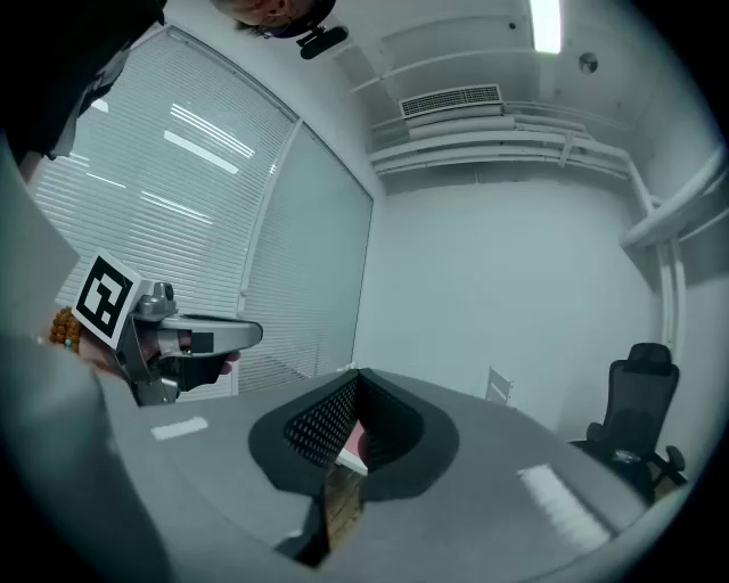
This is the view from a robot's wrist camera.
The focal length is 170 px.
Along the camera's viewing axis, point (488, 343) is 4.1 ft out.
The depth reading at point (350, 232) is 4.8 ft.
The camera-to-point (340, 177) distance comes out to 4.2 ft.
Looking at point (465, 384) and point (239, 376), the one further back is point (465, 384).
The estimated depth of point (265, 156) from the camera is 2.5 ft.
